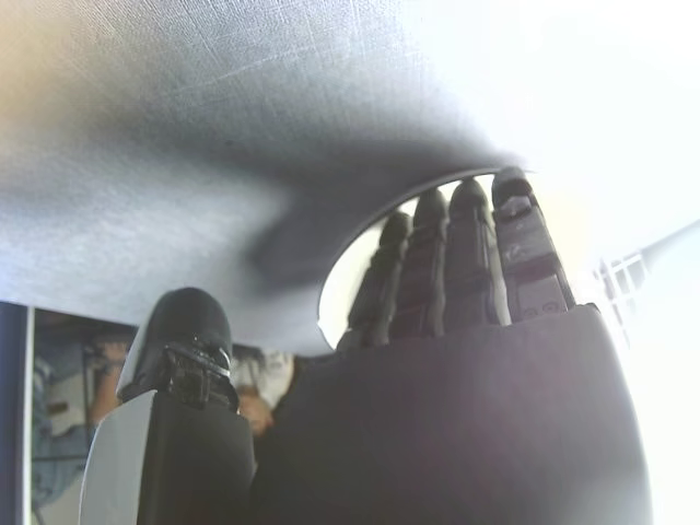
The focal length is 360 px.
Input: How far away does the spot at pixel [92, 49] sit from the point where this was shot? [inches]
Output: 3.5in.
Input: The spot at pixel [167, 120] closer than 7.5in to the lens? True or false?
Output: True.
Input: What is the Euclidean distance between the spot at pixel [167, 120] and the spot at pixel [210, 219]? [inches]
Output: 2.9in.
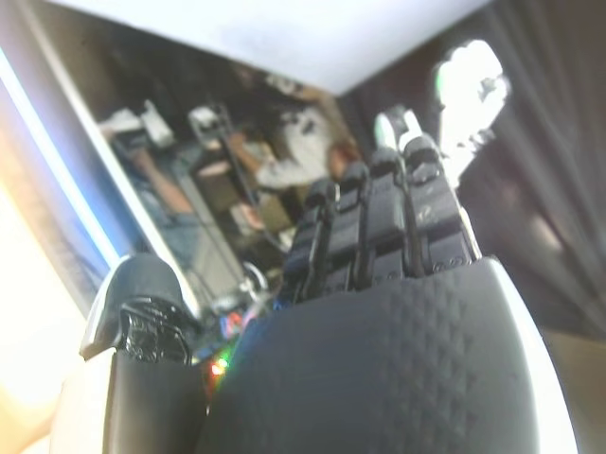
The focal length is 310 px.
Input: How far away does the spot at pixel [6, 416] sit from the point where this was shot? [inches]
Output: 16.7in.
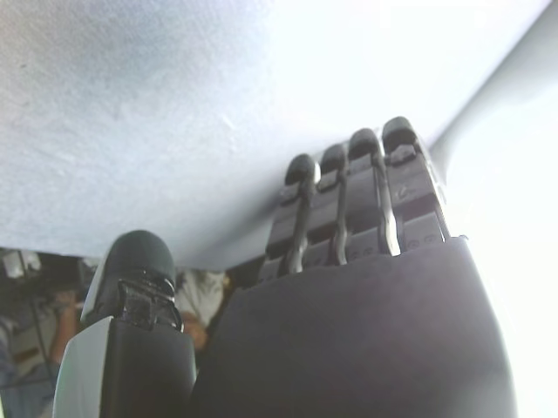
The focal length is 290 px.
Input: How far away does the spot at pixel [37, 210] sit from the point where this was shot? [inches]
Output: 10.4in.
